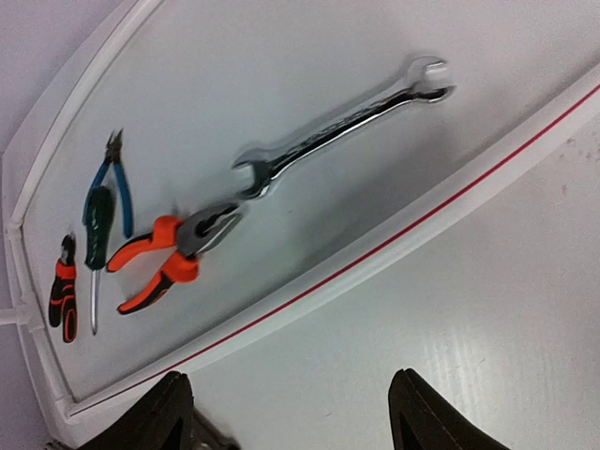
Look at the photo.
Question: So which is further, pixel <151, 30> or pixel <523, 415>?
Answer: pixel <151, 30>

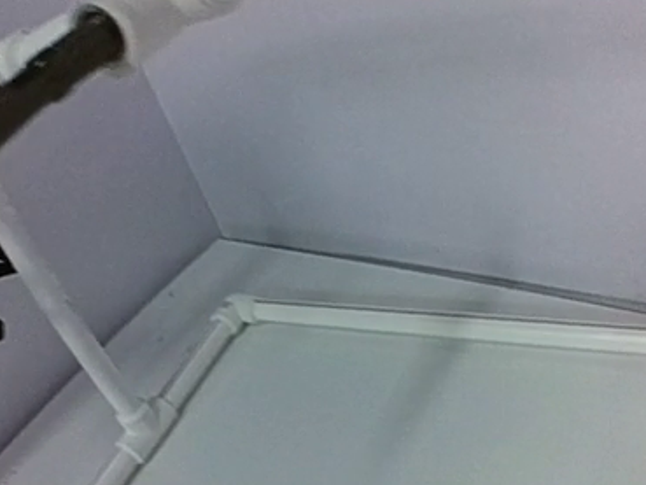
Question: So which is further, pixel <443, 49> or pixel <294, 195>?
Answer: pixel <294, 195>

